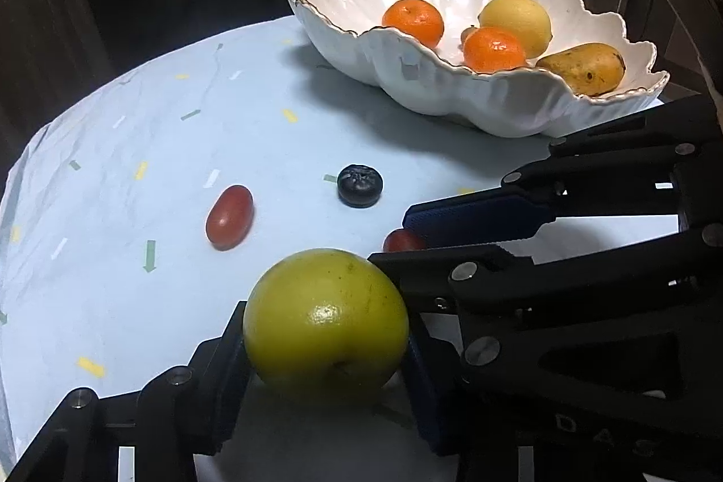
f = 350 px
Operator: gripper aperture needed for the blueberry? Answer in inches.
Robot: 0.8
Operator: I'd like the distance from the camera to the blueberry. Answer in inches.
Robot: 6.1
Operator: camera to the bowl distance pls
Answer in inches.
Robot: 9.7
